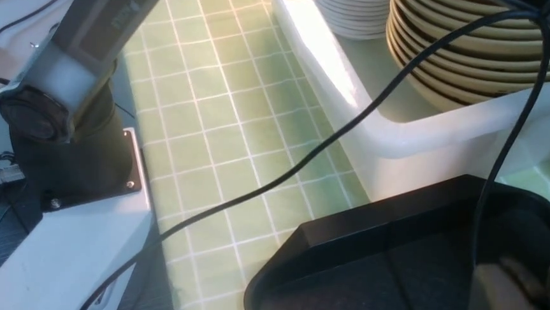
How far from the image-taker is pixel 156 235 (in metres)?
0.60

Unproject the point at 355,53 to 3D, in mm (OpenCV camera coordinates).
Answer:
(97, -122, 692)

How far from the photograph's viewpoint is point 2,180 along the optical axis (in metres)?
0.58

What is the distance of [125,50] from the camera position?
0.73 m

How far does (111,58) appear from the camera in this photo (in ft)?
1.38

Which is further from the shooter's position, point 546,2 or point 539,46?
point 539,46

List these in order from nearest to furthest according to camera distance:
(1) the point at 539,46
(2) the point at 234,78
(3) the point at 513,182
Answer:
1. (1) the point at 539,46
2. (3) the point at 513,182
3. (2) the point at 234,78

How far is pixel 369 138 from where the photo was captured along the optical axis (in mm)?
441

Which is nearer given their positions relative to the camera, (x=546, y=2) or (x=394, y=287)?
(x=546, y=2)

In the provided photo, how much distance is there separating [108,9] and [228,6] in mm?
410

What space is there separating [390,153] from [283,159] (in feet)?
0.62

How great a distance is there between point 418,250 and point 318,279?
3.82 inches

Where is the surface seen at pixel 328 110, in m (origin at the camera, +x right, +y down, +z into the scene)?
(0.057, -0.048, 0.616)

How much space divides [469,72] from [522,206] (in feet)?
0.50

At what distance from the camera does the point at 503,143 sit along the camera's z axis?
50.5 centimetres

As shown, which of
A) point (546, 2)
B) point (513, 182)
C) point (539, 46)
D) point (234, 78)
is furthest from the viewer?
point (234, 78)

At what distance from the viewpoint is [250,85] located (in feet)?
2.24

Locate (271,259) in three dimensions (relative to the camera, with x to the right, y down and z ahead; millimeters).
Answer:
(-3, 93, 514)

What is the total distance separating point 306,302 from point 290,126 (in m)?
0.21

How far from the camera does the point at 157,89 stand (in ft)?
2.24

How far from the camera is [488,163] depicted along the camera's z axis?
1.751 ft

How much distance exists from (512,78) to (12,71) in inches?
30.26

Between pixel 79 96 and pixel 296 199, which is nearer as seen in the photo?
pixel 79 96
